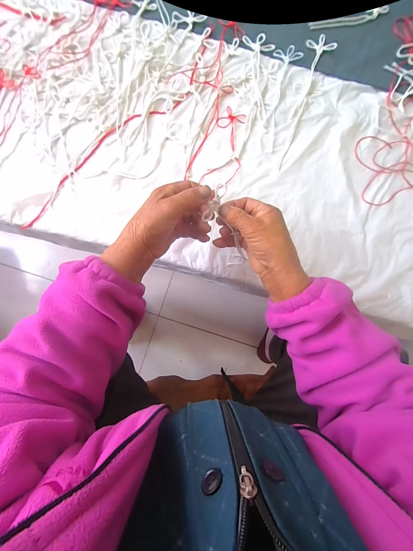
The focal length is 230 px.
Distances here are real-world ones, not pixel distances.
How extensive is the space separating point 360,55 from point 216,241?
47.7cm

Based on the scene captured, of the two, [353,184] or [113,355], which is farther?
[353,184]

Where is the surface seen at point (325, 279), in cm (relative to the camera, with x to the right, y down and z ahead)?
(14.6, 0.5, 28.5)

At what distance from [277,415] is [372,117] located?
21.69 inches

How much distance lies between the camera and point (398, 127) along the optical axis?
435 mm

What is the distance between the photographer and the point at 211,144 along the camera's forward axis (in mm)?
413

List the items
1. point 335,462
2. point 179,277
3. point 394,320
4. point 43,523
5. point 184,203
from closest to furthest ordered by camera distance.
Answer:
point 43,523 < point 335,462 < point 184,203 < point 394,320 < point 179,277

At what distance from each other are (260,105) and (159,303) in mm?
614

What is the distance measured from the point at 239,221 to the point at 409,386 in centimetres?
24.7

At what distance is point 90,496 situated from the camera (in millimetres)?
119

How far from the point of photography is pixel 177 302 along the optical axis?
2.639 ft

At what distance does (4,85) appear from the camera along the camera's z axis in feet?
1.351

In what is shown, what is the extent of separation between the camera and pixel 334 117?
1.407ft

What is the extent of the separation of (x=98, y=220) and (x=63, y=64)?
289 mm

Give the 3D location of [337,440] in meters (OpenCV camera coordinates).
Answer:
(0.138, 0.175, 0.246)

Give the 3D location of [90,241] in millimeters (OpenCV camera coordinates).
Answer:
(-196, -58, 393)

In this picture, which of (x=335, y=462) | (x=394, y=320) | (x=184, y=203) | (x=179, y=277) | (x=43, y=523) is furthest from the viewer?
(x=179, y=277)

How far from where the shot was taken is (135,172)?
1.343 ft

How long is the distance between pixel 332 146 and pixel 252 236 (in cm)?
29.6

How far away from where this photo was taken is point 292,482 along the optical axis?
0.463 ft

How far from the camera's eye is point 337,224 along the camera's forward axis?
412mm

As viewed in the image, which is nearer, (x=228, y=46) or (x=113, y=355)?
(x=113, y=355)

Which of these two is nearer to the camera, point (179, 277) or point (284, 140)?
point (284, 140)
